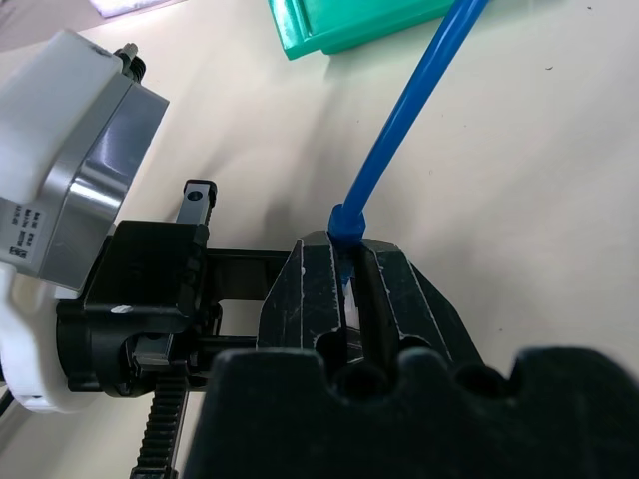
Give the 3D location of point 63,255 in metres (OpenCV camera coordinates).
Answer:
(-0.058, 0.004, 0.090)

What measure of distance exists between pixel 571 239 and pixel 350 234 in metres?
0.078

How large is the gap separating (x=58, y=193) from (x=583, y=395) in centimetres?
9.6

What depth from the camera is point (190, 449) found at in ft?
0.157

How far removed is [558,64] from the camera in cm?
15.8

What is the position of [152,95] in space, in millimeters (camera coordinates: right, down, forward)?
(-39, -34, 94)

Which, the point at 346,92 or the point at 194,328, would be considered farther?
the point at 346,92

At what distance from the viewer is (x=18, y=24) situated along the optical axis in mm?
465

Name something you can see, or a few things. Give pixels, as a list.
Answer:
- thin bright-blue cable [408, 111]

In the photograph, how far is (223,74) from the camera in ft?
0.822

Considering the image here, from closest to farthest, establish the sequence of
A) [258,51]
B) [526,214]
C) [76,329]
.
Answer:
[76,329]
[526,214]
[258,51]

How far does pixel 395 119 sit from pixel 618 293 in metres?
0.095

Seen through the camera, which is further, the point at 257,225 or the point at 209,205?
the point at 257,225

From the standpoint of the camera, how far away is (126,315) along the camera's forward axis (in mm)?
101

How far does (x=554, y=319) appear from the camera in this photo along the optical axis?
125 millimetres

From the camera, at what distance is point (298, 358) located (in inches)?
2.37

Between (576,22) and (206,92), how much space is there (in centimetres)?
19.7

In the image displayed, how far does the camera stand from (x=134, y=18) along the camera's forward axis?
1.114 feet
